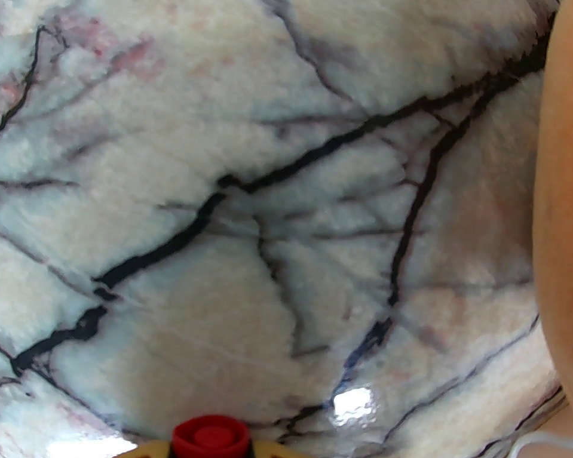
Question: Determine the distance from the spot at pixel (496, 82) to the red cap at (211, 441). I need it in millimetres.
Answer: 117 mm

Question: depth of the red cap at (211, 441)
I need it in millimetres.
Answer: 81 mm

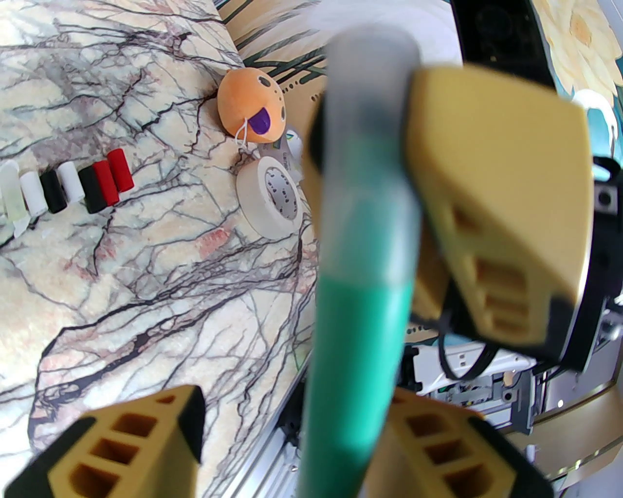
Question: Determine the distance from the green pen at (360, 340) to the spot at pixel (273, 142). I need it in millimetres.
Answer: 492 mm

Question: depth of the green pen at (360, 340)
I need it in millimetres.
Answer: 47 mm

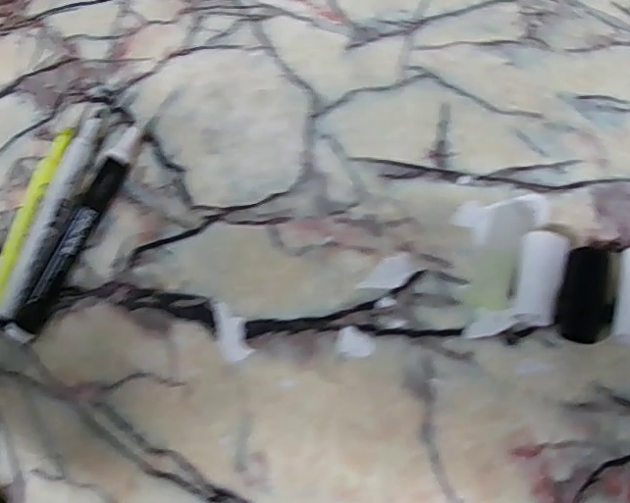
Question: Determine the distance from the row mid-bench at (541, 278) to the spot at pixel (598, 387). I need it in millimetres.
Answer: 43 mm

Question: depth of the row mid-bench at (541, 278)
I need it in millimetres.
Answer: 219 mm

